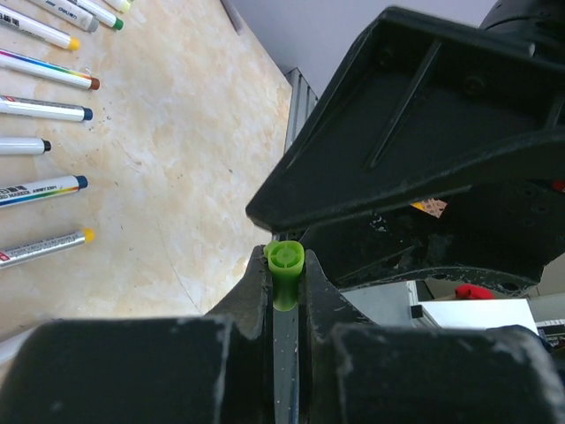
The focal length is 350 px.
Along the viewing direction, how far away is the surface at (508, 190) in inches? 5
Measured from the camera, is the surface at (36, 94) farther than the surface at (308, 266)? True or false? True
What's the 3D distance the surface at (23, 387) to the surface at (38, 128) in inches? 10
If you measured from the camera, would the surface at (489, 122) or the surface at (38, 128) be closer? surface at (489, 122)
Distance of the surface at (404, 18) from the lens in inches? 4
